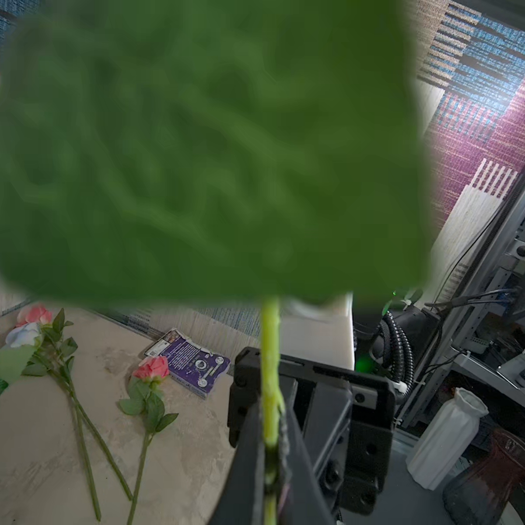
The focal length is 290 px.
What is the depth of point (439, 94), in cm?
60.9
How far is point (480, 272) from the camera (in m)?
0.67
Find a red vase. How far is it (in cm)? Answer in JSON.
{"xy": [475, 495], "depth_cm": 65.3}
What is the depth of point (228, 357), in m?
0.86
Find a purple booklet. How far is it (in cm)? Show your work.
Location: (195, 365)
Edges: (157, 340), (215, 378)
Span in pixels = sqrt((215 - 157)**2 + (378 - 340)**2) = 69 px
Actual span ~ 18.8 cm
Distance = focal length * actual span / span in pixels = 290 * 18.8 / 69 = 79.0 cm
